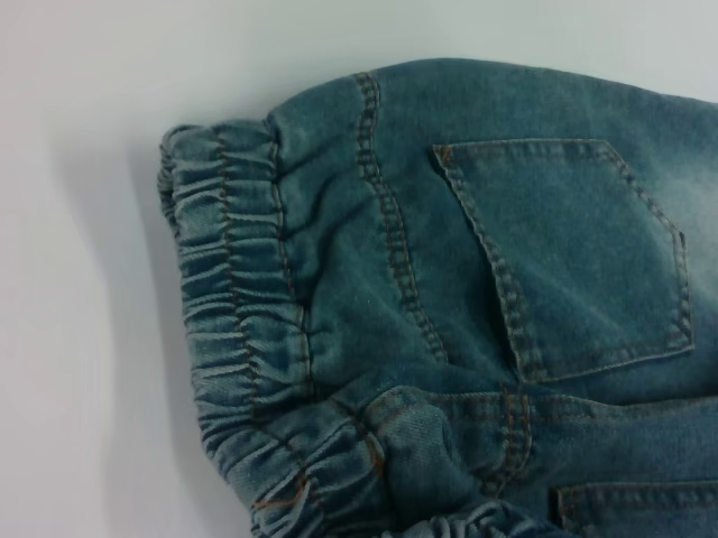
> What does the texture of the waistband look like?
It is gathered into many small puckered folds.
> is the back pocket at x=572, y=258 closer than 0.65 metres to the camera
yes
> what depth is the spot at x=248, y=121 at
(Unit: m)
0.252
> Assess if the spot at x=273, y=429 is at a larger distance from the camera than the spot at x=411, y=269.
no
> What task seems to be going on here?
A piece of clothing seems to be laid out on a white surface for handling, perhaps to be folded or straightened.
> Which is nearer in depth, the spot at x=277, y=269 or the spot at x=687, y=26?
spot at x=277, y=269
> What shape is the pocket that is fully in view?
Five-sided, with a shallow point at one end
